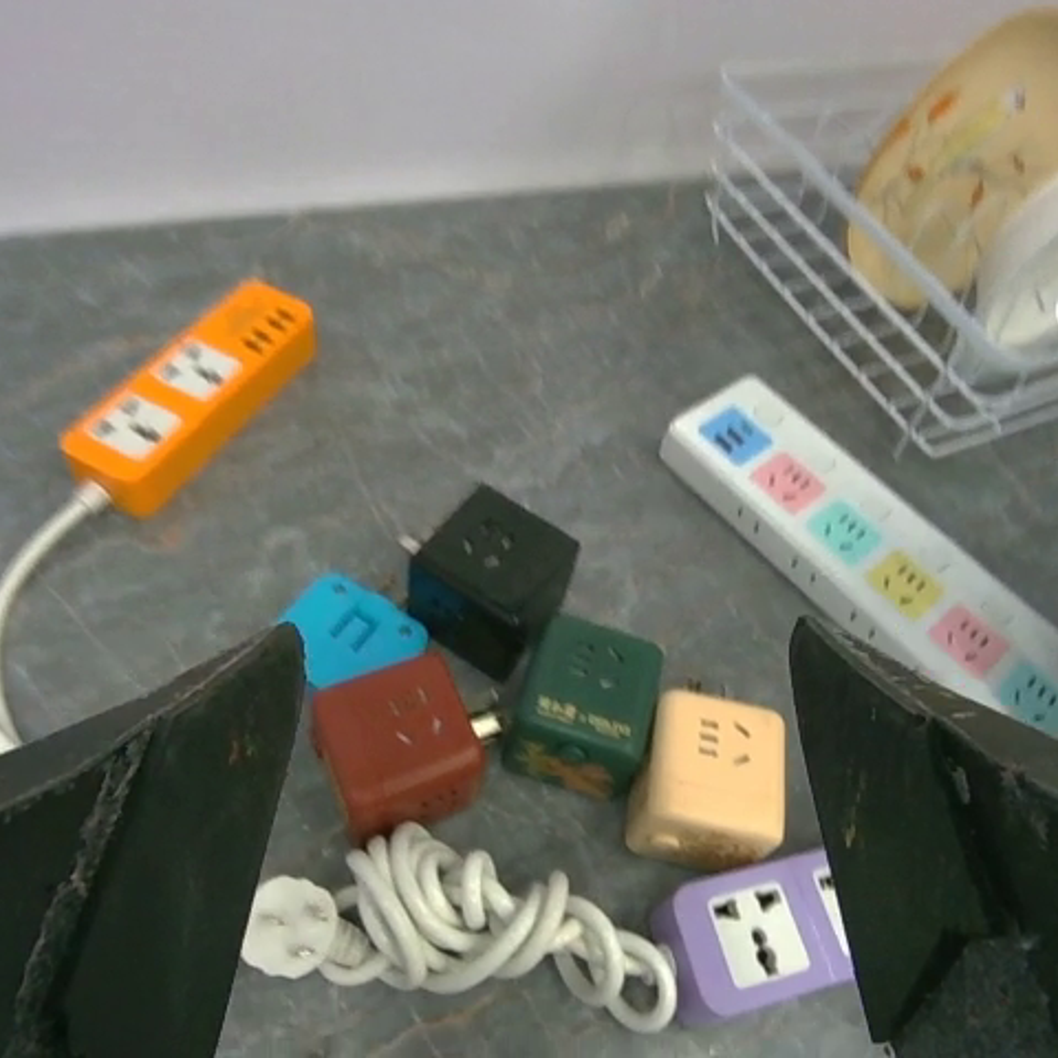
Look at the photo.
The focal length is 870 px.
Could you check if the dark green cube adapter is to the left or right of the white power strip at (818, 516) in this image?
left
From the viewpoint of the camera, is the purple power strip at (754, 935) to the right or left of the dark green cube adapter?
right
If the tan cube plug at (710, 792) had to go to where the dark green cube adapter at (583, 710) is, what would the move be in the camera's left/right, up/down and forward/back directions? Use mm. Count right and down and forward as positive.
-51, -31, +12
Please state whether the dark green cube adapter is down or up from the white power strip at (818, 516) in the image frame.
down
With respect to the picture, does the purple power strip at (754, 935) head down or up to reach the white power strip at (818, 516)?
up
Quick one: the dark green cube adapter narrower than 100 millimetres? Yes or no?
yes
